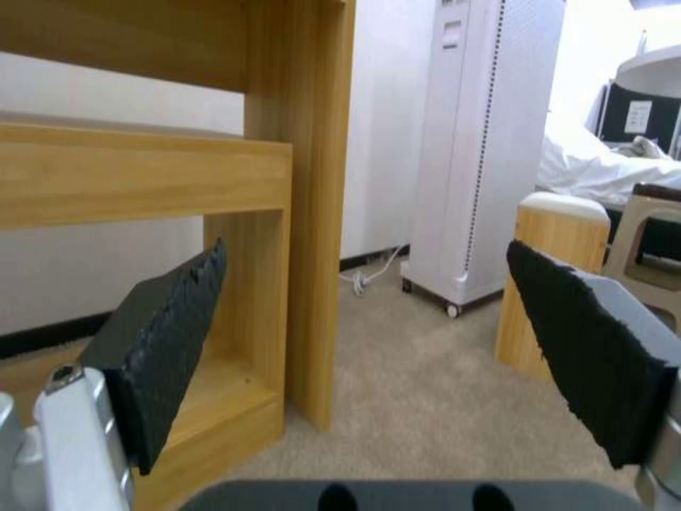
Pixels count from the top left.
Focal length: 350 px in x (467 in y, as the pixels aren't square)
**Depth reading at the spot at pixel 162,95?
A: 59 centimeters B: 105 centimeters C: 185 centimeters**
B

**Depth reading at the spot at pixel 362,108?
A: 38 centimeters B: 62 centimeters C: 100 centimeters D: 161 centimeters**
D

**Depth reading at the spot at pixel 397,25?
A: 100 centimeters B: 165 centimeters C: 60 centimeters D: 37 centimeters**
B

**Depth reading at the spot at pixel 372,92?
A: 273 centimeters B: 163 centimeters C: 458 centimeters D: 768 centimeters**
B

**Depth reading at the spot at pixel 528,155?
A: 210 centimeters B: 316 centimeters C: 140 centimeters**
C

